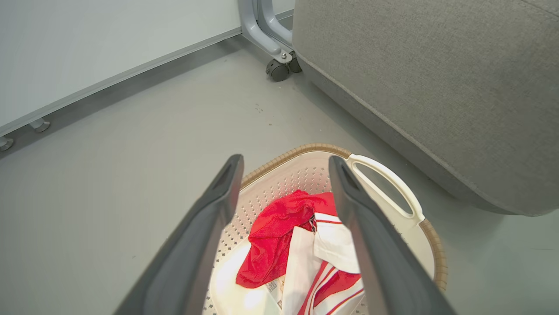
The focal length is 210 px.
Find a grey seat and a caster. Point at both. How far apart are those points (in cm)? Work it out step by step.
Grey seat: pixel (437, 68), depth ~ 27.2 cm
Caster: pixel (276, 69), depth ~ 58.3 cm
Offset across the image ~ 24.2 cm
Depth offset = 58.3 - 27.2 = 31.1 cm
Straight-line distance = sqrt(offset across the image**2 + depth offset**2) = sqrt(24.2**2 + 31.1**2) = 39.4 cm
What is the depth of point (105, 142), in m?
0.494
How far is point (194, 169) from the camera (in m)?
0.457
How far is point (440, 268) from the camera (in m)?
0.220
